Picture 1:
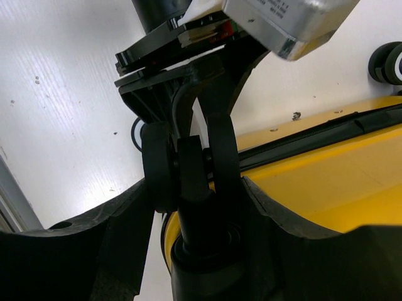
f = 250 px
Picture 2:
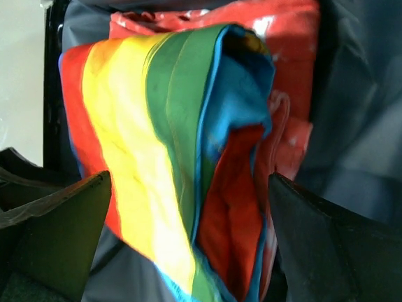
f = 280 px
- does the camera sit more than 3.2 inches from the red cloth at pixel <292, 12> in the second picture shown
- Yes.
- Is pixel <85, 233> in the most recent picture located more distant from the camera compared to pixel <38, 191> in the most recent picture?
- No.
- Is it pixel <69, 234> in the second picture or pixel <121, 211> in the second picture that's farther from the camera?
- The more distant is pixel <121, 211> in the second picture.
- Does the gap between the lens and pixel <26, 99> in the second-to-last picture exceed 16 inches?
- No.
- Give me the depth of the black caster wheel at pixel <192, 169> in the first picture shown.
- 4.7 inches.
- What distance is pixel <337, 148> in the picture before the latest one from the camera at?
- 7.9 inches or so.
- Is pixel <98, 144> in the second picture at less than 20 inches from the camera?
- Yes.
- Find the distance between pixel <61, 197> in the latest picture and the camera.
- 4.0 inches from the camera.
